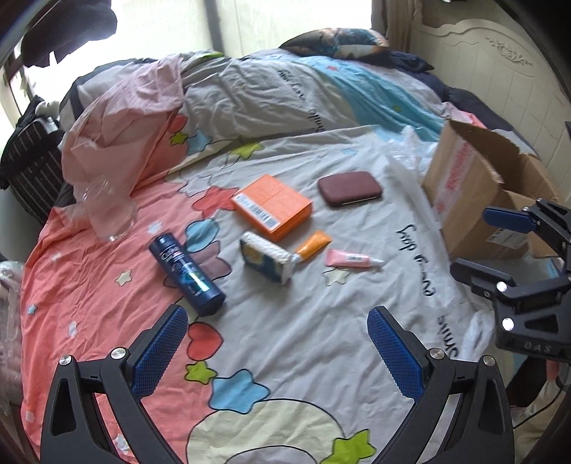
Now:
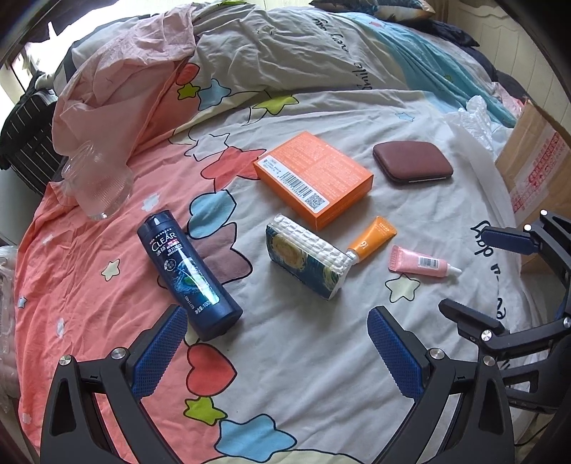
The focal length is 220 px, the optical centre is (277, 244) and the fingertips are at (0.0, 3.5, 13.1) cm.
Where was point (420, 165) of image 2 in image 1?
[353, 190]
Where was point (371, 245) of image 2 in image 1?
[311, 249]
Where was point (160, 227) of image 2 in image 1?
[166, 244]
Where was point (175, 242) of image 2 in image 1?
[178, 253]
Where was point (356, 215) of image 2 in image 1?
[302, 230]
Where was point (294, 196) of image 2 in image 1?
[257, 220]
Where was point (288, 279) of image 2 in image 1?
[255, 274]
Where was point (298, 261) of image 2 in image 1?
[260, 259]
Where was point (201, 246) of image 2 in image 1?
[196, 257]
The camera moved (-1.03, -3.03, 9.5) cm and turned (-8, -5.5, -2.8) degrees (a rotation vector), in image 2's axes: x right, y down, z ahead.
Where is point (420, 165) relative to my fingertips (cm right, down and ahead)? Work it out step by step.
Match in image 1: (353, 190)
Lens distortion: too large to triangulate
Depth ≈ 20.2 cm
Right of the camera ≈ 16.5 cm
Down from the camera ≈ -9.2 cm
From the fingertips = (right, down, depth) − fingertips = (16.5, -9.2, 20.2) − (0.0, 3.5, 13.1) = (16.5, -12.7, 7.1) cm
If I closed now, would that point be between the fingertips? no
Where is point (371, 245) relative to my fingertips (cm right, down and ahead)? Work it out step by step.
Match in image 1: (311, 249)
Lens distortion: too large to triangulate
Depth ≈ 17.5 cm
Right of the camera ≈ 8.0 cm
Down from the camera ≈ 0.0 cm
From the fingertips = (right, down, depth) − fingertips = (8.0, 0.0, 17.5) − (0.0, 3.5, 13.1) = (8.0, -3.5, 4.4) cm
If I closed now, would that point be between the fingertips? no
